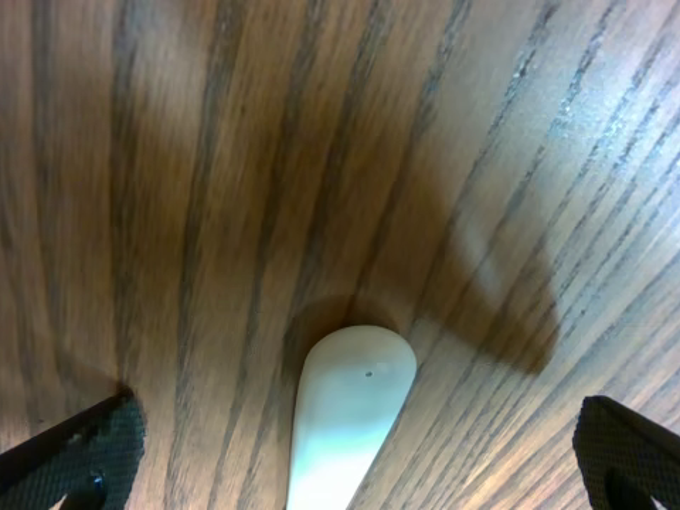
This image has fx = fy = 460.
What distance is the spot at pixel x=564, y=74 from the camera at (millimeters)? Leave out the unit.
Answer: 67
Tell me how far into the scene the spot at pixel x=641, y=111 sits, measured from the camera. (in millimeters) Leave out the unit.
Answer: 72
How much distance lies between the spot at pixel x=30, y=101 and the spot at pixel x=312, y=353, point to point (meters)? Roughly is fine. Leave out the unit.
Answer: 0.06
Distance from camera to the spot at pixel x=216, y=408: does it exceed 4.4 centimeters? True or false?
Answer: True.
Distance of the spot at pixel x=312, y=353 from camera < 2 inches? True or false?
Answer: False.
